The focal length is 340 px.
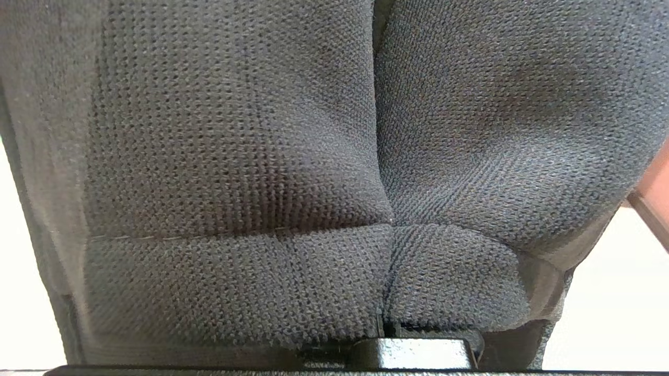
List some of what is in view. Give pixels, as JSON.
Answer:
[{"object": "slippers", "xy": [335, 172]}]

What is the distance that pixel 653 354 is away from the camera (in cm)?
73.2

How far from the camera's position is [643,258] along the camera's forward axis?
2.978 ft

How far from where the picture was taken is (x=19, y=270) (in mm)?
824

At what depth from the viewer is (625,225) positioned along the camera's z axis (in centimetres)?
98.2

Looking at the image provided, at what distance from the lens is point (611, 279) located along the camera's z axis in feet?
2.829

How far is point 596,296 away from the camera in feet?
2.716
